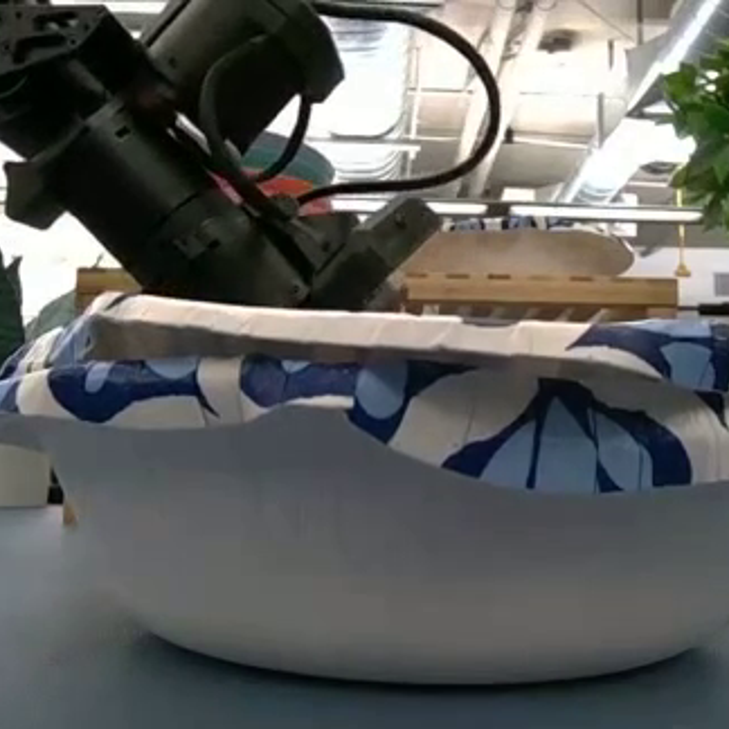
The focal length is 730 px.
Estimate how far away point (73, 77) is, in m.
0.320
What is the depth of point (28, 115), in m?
0.313
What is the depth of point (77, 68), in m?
0.322
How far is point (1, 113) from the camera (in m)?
0.312
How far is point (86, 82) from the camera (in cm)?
33.0
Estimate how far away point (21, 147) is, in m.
0.337
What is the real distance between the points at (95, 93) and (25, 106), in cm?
3.7
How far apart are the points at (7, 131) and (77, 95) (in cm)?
3.4
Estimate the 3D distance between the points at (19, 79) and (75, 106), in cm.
2.5
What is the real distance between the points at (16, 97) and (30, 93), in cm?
0.6
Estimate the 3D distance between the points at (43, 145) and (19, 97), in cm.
2.6
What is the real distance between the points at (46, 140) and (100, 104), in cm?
3.1
